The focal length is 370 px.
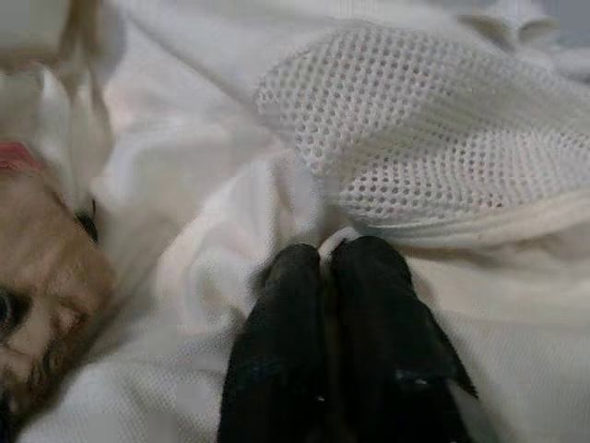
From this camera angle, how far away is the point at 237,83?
0.310ft

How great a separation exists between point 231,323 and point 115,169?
0.065 meters

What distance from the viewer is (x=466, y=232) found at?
8.4 centimetres

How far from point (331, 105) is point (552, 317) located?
0.070m

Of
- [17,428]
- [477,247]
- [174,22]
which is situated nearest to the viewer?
[17,428]

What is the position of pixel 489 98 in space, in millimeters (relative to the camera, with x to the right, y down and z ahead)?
(45, -28, 84)

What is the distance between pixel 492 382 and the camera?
7.2 centimetres

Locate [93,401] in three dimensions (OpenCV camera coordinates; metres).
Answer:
(-0.034, 0.031, 0.063)

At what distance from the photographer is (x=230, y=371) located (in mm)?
60

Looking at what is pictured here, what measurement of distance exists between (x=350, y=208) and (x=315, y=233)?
0.50 inches

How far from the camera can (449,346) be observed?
6.3 cm

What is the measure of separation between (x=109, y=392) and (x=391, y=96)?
0.078 metres

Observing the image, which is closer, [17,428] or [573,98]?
[17,428]

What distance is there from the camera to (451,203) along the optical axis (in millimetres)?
83

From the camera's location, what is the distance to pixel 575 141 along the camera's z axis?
0.292ft

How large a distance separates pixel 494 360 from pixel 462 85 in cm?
5.9

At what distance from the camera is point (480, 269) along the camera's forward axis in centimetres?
9.1

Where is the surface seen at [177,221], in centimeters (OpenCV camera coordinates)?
(-3.5, 0.1, 11.1)

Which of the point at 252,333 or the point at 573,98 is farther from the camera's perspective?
the point at 573,98

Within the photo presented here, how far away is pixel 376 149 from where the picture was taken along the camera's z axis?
81 mm

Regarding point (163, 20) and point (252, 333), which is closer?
point (252, 333)

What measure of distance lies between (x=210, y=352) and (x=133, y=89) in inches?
3.90

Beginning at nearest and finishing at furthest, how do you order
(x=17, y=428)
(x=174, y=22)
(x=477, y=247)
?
(x=17, y=428) < (x=477, y=247) < (x=174, y=22)
